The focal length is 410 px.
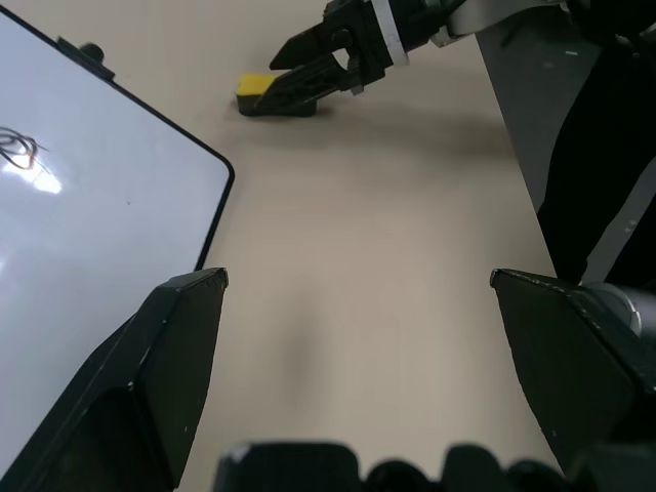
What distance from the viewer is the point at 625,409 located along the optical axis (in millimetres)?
61

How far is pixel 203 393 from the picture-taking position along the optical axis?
8.8 centimetres

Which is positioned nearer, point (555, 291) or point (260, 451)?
point (260, 451)

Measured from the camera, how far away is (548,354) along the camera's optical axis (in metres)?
0.079

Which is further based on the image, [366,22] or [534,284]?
[366,22]

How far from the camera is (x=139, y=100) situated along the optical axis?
0.755 feet

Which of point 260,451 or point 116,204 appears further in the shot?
point 116,204

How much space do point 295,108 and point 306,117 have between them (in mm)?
28

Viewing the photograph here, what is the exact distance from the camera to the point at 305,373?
0.209 meters

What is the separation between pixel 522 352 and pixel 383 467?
4.9cm

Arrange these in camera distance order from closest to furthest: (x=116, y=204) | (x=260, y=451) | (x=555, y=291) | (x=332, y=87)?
(x=260, y=451) < (x=555, y=291) < (x=116, y=204) < (x=332, y=87)

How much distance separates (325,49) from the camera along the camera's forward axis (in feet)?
0.936

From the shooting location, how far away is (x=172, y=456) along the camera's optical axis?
6.8cm

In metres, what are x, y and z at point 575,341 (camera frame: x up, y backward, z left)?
(-0.017, -0.071, -0.044)

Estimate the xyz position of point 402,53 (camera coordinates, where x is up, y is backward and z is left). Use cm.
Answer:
(13.2, -27.2, -5.0)

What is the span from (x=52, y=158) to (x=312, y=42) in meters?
0.192

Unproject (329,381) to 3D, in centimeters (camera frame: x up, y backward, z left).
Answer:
(-6.9, -20.8, -0.1)

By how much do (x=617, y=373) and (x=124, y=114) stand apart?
0.240 meters

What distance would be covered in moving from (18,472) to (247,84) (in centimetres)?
31.6

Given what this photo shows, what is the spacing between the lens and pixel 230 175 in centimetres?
26.7

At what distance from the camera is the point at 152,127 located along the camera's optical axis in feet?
0.754

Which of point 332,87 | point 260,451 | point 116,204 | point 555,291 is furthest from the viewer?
point 332,87
